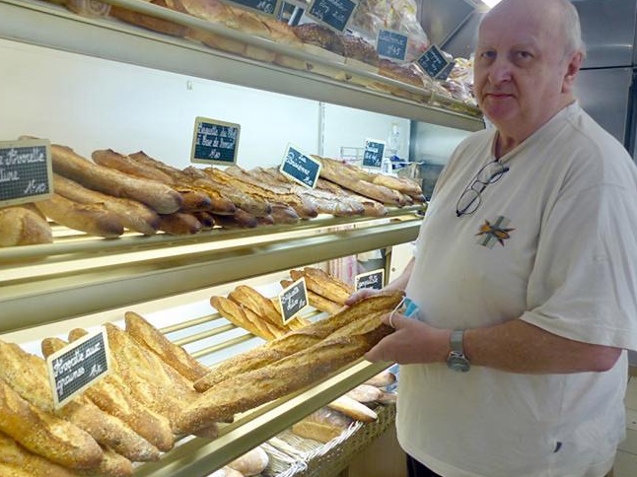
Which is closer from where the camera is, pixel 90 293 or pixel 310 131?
pixel 90 293

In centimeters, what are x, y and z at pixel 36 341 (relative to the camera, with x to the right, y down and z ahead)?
(-89, 33, 168)

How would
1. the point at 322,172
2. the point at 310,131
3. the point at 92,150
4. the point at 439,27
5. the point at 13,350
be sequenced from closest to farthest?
the point at 13,350, the point at 92,150, the point at 322,172, the point at 310,131, the point at 439,27

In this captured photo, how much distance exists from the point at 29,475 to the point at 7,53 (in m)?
1.11

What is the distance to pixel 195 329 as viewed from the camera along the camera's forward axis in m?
2.11

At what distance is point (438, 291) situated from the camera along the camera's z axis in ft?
5.12

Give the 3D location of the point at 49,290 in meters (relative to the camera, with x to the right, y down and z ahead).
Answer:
(-0.48, 0.09, 0.94)

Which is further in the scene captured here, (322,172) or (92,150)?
(322,172)

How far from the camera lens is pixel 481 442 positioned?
149 centimetres

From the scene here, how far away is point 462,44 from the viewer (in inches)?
134

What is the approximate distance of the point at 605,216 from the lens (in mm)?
1250

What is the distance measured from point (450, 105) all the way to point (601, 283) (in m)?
1.38

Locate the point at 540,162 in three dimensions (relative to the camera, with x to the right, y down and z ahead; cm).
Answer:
(59, -20, 142)

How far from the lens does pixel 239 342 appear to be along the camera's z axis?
6.65ft

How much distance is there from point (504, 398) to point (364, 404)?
34.0 inches

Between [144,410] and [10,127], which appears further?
[10,127]

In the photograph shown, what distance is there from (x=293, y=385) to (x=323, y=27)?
3.62 feet

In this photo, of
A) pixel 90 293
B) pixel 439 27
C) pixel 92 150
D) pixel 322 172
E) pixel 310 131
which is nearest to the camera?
pixel 90 293

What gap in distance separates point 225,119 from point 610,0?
3250 millimetres

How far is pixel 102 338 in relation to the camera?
1.20 metres

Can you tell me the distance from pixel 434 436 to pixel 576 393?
409mm

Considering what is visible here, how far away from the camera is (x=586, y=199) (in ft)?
4.19

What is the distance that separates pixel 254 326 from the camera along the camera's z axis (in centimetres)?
206
